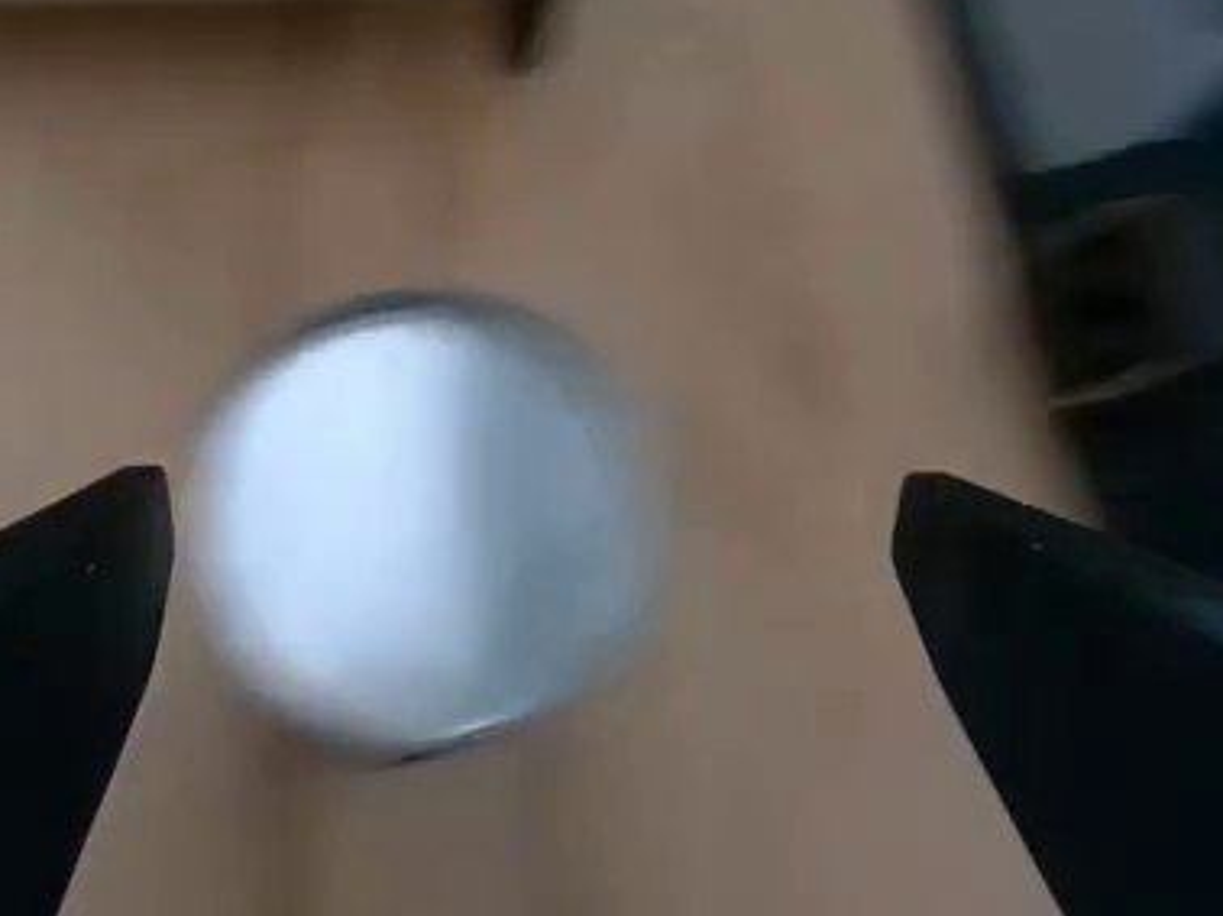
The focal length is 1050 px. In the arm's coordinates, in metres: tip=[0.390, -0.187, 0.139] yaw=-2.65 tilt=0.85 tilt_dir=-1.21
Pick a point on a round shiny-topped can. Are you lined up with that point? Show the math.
Round shiny-topped can: at (412, 522)
Going straight down, the gripper lands at: (493, 621)
Offset right in the image ≈ -0.012 m
Offset up in the image ≈ 0.014 m
Image right, in the arm's axes = (cos(yaw), sin(yaw)) = (cos(-2.65), sin(-2.65)) = (-0.882, -0.472)
Image up, in the arm's axes = (-sin(yaw), cos(yaw)) = (0.472, -0.882)
Move = offset right × image right + offset up × image up = -0.012 × (-0.882, -0.472) + 0.014 × (0.472, -0.882) = (0.017, -0.007) m
Goal = tip + move = (0.390, -0.187) + (0.017, -0.007) = (0.407, -0.194) m
Distance to move = √(0.017² + (-0.007)²) = 0.018 m
Lined up (within 0.02 m)? 0.018 < 0.02, so yes
